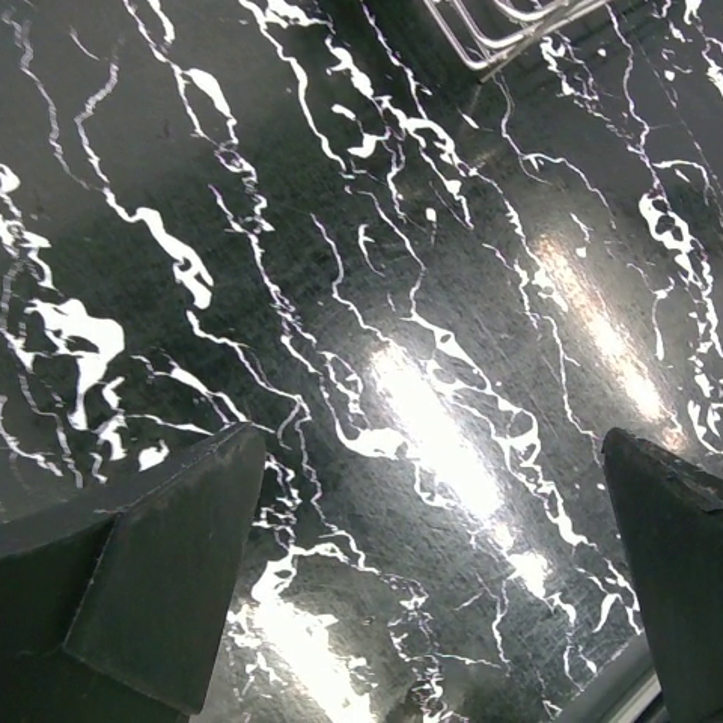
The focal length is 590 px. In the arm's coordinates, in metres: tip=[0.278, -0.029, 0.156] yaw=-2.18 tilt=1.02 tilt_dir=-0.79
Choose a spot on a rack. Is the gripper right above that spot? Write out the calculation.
Rack: at (487, 38)
Where the gripper would land: (352, 441)
Error right in the image ≈ 0.067 m
Error up in the image ≈ 0.226 m
Image right, in the arm's axes = (cos(yaw), sin(yaw)) = (cos(-2.18), sin(-2.18)) = (-0.572, -0.820)
Image up, in the arm's axes = (-sin(yaw), cos(yaw)) = (0.820, -0.572)
Move = error right · image right + error up · image up = 0.067 · (-0.572, -0.820) + 0.226 · (0.820, -0.572) = (0.147, -0.184) m
Goal = tip + move = (0.278, -0.029) + (0.147, -0.184) = (0.425, -0.213) m
Distance to move = √(0.147² + (-0.184)²) = 0.236 m
Lined up (within 0.02 m)? 0.236 ≥ 0.02, so no
